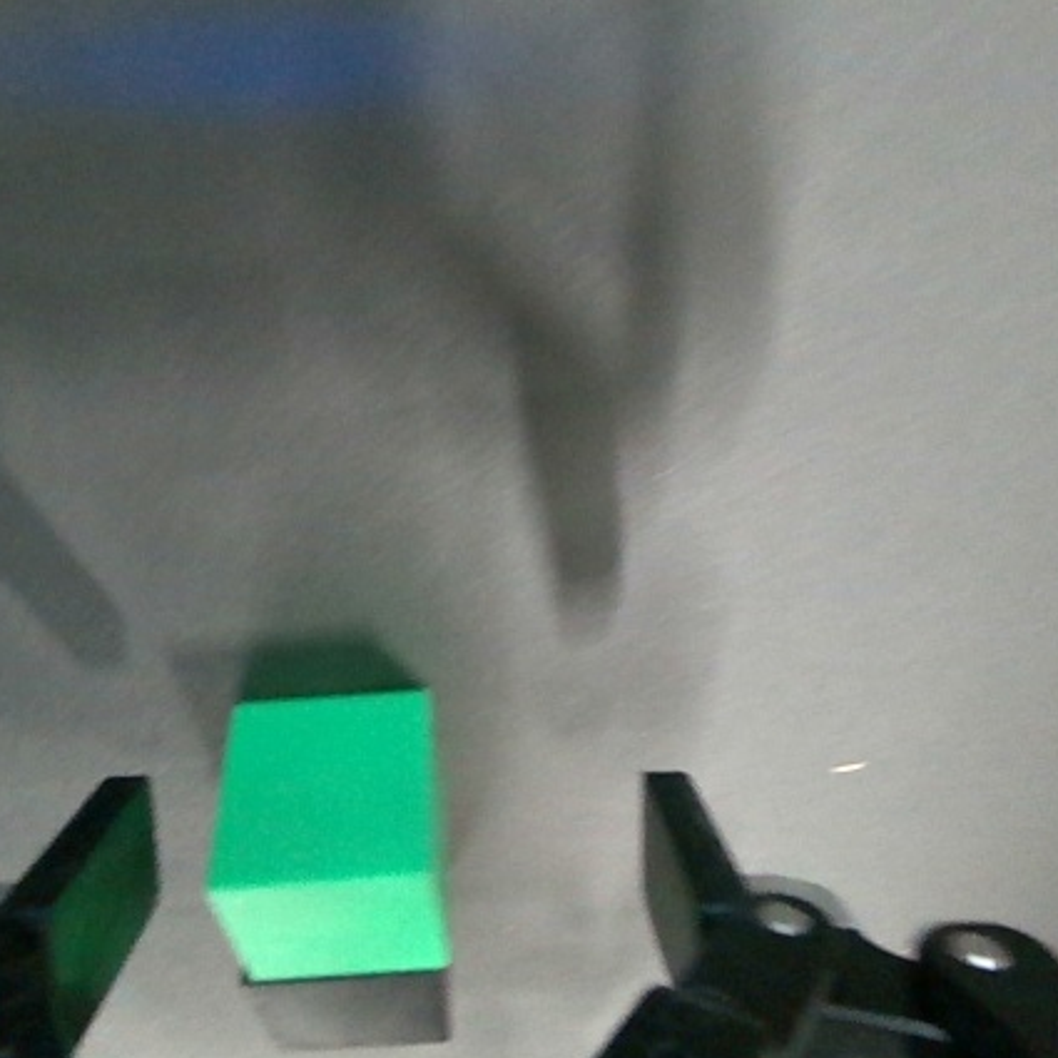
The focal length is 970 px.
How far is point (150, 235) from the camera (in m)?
0.11
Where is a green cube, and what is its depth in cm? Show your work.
Location: (329, 827)
Edges: (313, 696), (332, 977)
Apparent span = sqrt((332 - 313)^2 + (977 - 696)^2) = 282 px
Real span: about 4.5 cm
Depth = focal length * real span / apparent span = 970 * 4.5 / 282 = 15.5 cm
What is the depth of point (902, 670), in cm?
17.4
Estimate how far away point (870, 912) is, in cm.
23.6
